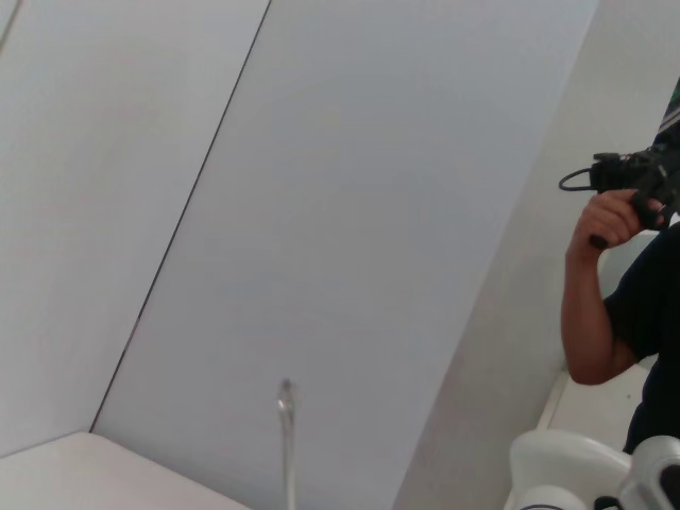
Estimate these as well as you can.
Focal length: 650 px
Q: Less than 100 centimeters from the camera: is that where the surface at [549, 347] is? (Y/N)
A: N
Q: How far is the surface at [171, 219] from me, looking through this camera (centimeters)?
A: 77.7 centimeters
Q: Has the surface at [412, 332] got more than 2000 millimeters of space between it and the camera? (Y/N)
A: N
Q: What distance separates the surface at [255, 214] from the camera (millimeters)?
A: 799 millimeters
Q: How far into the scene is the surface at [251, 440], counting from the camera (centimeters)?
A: 79.1 centimeters
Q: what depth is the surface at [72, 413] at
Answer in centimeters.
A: 74.0 centimeters
